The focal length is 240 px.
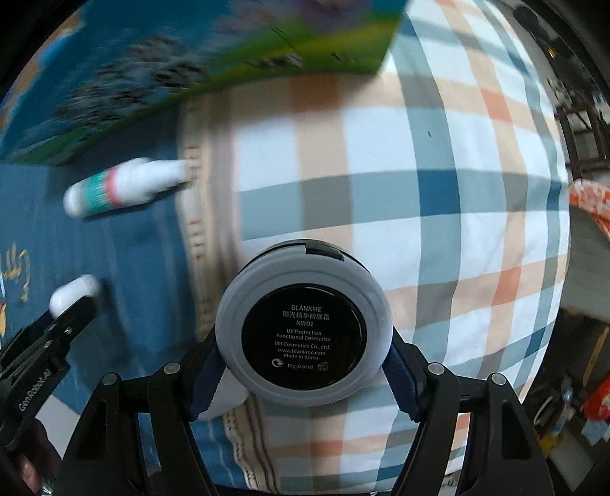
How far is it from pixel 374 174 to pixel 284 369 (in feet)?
0.40

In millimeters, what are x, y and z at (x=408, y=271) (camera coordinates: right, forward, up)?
(70, 146, -8)

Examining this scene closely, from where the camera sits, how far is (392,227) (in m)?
0.14

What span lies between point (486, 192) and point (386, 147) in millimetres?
86

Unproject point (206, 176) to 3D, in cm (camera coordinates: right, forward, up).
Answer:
(-6.7, 14.6, 5.7)

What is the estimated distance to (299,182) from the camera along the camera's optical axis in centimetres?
14.3

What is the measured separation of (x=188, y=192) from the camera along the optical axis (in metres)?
0.15

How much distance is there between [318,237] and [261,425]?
6.84 inches

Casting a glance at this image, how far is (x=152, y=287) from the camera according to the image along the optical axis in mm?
163

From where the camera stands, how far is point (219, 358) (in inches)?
3.53

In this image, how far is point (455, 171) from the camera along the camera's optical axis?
0.433 feet

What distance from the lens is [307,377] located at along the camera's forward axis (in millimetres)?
85

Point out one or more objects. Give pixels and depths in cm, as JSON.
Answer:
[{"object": "round compact", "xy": [304, 329], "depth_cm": 8.2}]

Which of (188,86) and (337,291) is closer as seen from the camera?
(337,291)

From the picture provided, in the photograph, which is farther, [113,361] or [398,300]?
[113,361]

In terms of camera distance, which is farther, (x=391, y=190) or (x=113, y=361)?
(x=113, y=361)

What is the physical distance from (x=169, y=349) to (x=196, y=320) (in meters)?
0.05

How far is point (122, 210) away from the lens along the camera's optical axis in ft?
0.51
